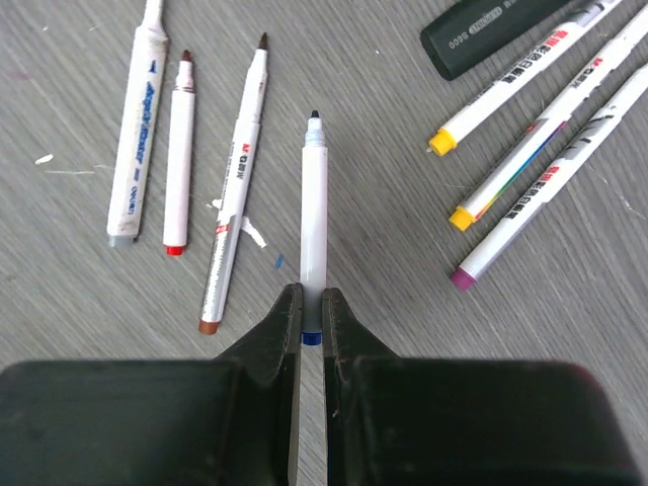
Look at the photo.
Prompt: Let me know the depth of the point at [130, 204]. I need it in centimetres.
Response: ~17.2 centimetres

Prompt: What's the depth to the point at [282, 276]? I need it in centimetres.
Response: ~19.1 centimetres

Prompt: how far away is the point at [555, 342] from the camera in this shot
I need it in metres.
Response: ~0.201 metres

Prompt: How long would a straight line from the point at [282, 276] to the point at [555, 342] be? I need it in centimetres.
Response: ~14.3 centimetres

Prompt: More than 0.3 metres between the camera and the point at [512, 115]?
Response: no

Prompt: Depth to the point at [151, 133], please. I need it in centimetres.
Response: ~17.1 centimetres

